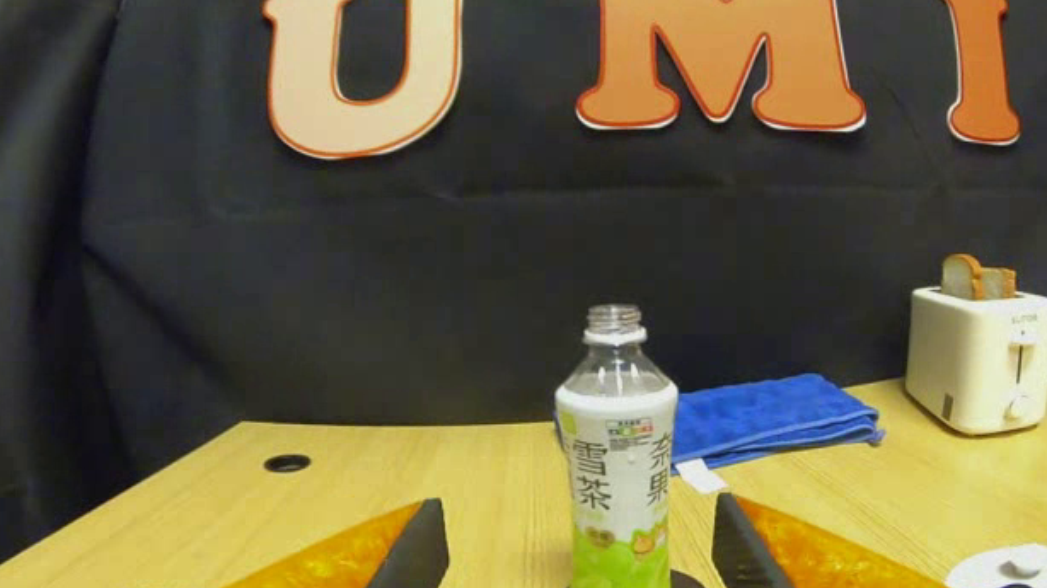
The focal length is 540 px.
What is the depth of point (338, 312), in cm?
63.4
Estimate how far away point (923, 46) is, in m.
0.59
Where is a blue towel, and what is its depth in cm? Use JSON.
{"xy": [744, 421], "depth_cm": 53.3}
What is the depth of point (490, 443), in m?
0.59
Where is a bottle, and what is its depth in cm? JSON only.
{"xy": [614, 396], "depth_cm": 25.1}
